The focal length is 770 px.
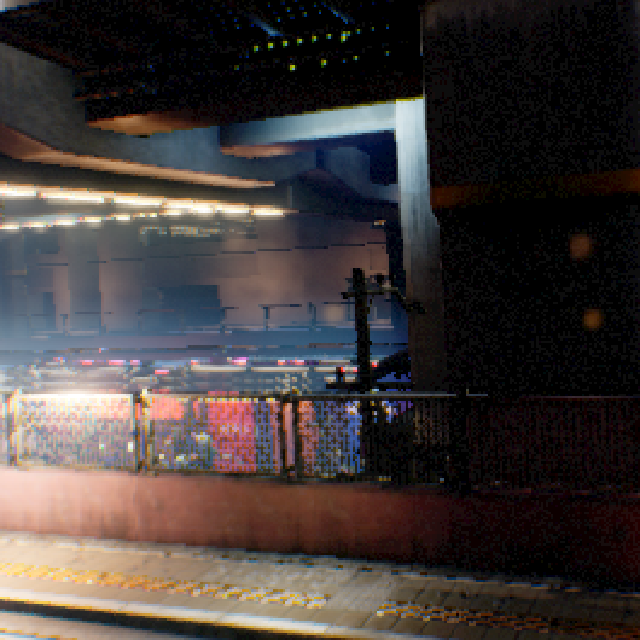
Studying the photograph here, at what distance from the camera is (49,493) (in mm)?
13125

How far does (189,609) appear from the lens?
9741 millimetres

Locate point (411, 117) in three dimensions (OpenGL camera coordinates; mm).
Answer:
(2712, 5743, -21363)

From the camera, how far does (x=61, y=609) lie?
10427 millimetres

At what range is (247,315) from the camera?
6343 cm

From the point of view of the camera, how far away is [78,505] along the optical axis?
12.9 meters

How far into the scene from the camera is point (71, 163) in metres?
20.5

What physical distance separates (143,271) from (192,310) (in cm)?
507

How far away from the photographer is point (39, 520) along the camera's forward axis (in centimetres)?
1326

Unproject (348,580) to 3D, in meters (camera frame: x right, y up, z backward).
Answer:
(0.46, -3.29, -10.03)

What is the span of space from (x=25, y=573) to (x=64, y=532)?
1475mm

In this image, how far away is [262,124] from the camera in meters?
23.7

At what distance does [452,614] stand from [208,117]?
46.2 ft

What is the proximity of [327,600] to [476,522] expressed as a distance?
2.06 m

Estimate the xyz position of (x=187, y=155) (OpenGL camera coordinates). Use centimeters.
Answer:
(-361, 479, -2298)

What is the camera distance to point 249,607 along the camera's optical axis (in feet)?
31.5

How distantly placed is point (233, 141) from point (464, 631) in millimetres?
18681

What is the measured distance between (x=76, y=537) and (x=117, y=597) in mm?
2779
